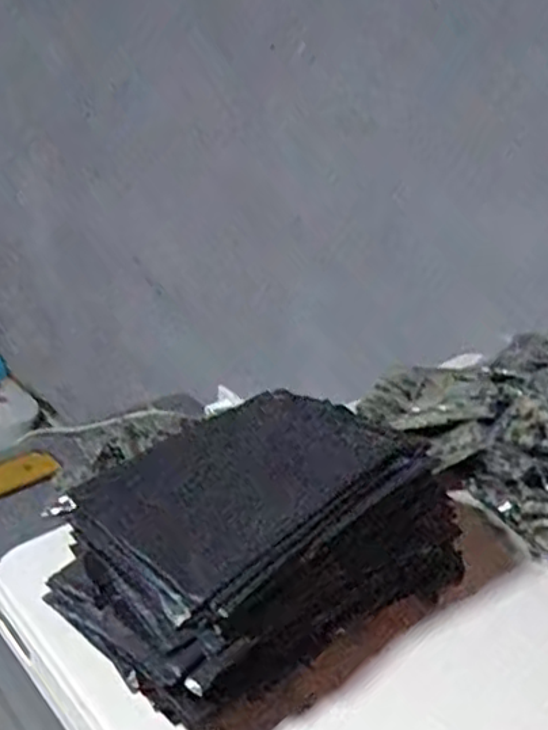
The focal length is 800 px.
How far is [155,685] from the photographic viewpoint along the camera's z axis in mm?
451

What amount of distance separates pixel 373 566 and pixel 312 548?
0.068 metres

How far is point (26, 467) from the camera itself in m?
1.303

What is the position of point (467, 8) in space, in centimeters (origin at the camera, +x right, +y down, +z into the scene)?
(19.1, -35.1, 81.8)

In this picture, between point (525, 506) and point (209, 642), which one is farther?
point (525, 506)

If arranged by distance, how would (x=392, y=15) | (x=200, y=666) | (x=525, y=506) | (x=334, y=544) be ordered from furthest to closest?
1. (x=392, y=15)
2. (x=525, y=506)
3. (x=334, y=544)
4. (x=200, y=666)

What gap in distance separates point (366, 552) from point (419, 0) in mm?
534

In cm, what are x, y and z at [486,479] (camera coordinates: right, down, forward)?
(17.6, 9.5, 66.0)

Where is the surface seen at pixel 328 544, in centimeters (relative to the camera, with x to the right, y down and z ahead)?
(3.4, 11.2, 49.3)

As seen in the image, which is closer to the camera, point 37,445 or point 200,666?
point 200,666

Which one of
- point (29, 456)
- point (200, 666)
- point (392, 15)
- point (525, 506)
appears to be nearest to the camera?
point (200, 666)

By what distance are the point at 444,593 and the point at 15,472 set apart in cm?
88.6

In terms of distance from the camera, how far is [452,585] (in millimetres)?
595

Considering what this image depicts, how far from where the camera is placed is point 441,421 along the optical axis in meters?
0.731

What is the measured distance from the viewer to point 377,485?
20.58 inches

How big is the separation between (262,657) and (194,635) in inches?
1.84

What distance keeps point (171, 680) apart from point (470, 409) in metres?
0.404

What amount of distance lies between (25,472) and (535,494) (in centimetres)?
90.8

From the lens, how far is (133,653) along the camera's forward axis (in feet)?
1.524

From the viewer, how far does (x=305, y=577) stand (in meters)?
0.481

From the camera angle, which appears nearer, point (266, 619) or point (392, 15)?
point (266, 619)

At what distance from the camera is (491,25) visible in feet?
2.724

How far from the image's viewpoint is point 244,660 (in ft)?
1.504
